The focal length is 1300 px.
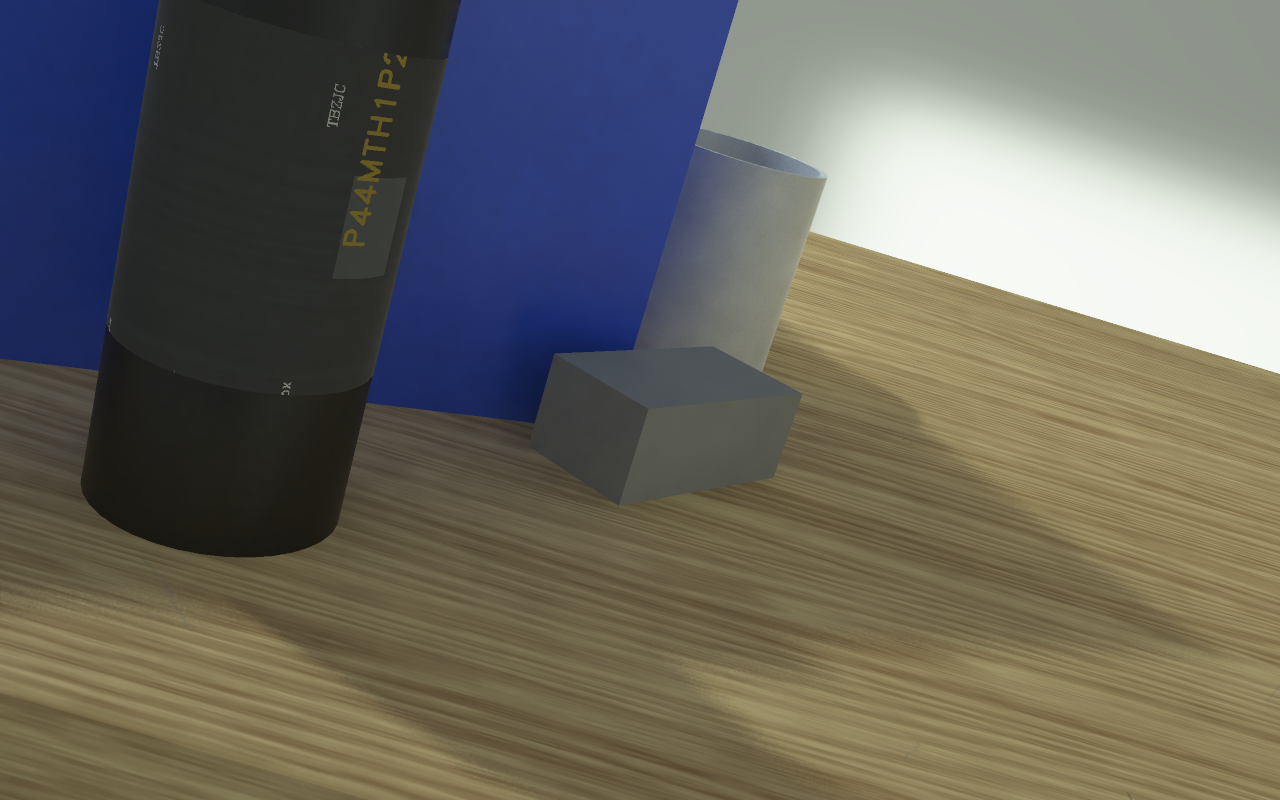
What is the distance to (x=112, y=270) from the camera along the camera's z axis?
1.156ft

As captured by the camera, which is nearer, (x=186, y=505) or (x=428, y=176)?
(x=186, y=505)

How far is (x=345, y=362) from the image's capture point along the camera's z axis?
0.287 meters

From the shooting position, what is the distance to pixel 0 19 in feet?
1.045

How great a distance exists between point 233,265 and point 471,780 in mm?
113

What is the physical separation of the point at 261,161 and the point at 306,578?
93 mm

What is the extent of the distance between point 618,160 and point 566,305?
0.048 meters

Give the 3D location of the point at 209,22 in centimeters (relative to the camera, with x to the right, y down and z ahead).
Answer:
(-8.3, -7.3, 25.2)

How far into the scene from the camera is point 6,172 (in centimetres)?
33.3

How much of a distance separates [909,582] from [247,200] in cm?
22.3

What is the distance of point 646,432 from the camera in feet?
1.220

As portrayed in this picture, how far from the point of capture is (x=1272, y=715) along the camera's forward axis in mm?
372

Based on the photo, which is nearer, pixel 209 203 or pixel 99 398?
pixel 209 203

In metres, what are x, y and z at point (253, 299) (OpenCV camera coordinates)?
(-0.080, -0.021, 0.268)

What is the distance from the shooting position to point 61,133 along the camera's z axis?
334 mm

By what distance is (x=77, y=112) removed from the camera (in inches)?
13.12

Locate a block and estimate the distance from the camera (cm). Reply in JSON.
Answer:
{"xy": [662, 421], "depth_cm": 37.5}

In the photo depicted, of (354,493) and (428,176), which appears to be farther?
(428,176)
